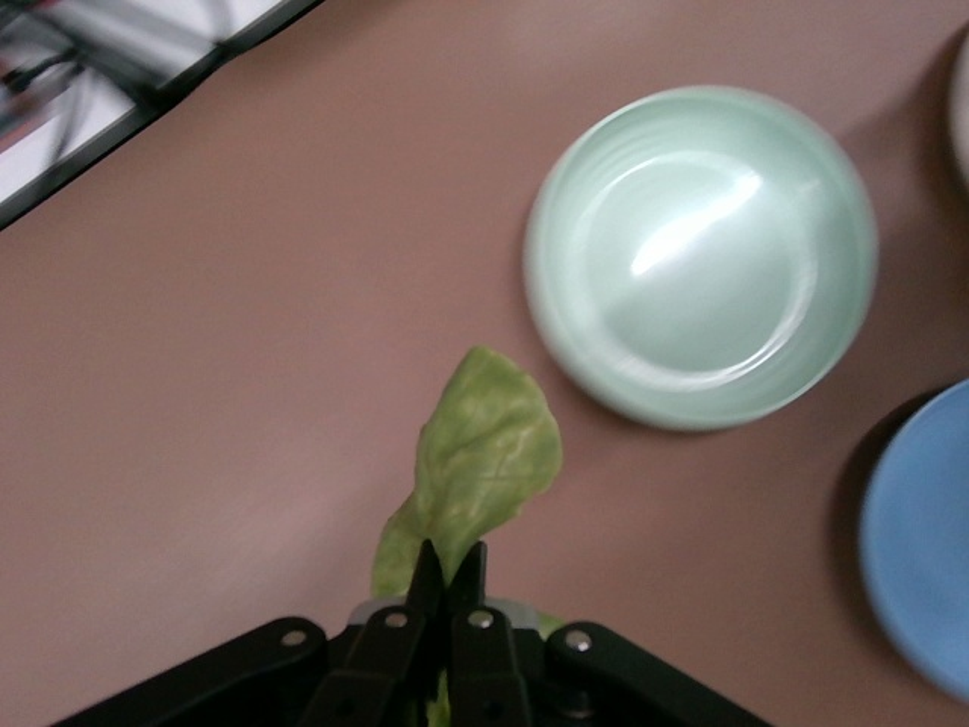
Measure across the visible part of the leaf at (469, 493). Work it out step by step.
Real span ≈ 3.0 cm
Edges: (415, 464), (514, 517)
Span in the image = √((514 − 415)² + (517 − 464)²) = 112 px
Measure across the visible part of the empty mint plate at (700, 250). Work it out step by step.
Real span ≈ 19.5 cm
Edges: (613, 112), (788, 403)
Span in the image = √((788 − 613)² + (403 − 112)²) = 340 px
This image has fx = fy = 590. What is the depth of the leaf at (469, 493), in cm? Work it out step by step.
Distance = focal length × real span ÷ span in the image = 590 × 3.0 ÷ 112 = 15.8 cm
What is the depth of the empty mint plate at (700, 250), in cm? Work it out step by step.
Distance = focal length × real span ÷ span in the image = 590 × 19.5 ÷ 340 = 33.8 cm
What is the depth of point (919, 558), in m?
0.340
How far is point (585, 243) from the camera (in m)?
0.355
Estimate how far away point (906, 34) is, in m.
0.368
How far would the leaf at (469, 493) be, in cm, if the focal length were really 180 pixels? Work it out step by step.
Distance = focal length × real span ÷ span in the image = 180 × 3.0 ÷ 112 = 4.8 cm
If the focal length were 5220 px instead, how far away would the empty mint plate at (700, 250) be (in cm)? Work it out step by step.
Distance = focal length × real span ÷ span in the image = 5220 × 19.5 ÷ 340 = 299.4 cm
